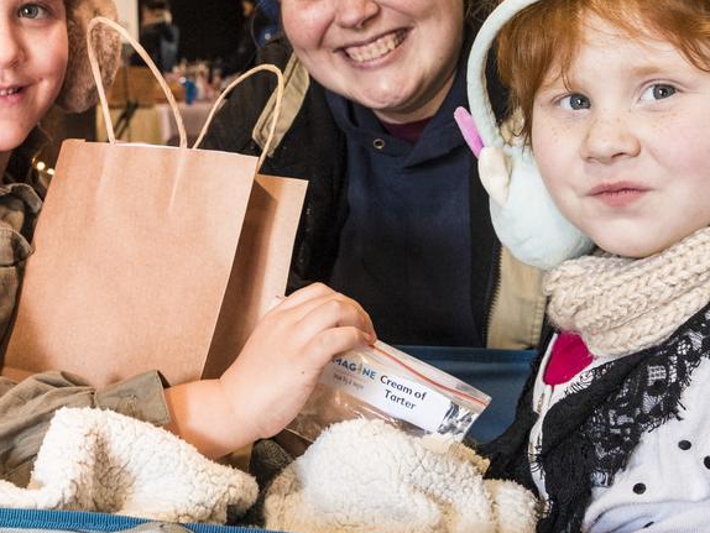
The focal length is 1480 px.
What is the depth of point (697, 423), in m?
1.079
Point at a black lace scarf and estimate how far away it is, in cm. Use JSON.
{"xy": [633, 397], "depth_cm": 110.5}
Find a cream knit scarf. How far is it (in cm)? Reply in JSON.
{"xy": [656, 283], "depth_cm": 108.7}
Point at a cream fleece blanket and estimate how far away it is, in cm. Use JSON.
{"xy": [201, 491], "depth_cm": 106.4}
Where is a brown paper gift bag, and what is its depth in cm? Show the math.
Location: (151, 256)
Edge pixels: (5, 374), (277, 116)
Apparent size = sqrt((277 - 5)^2 + (374 - 116)^2) = 375 px
True size: about 31.4 cm
Depth = focal length * true size / apparent size = 1480 * 31.4 / 375 = 123.9 cm
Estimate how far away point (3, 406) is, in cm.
111.1
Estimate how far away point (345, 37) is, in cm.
163.5
